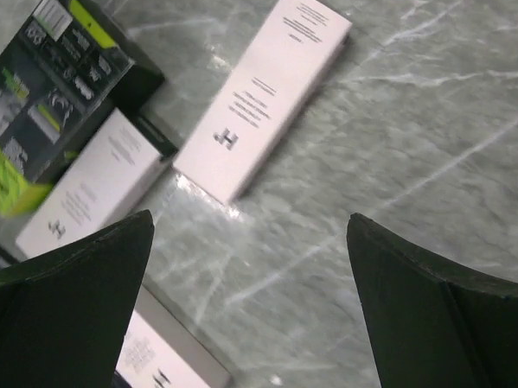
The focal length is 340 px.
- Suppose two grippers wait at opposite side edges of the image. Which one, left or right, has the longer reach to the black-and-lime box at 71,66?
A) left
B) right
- B
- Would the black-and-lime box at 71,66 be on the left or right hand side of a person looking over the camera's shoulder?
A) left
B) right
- A
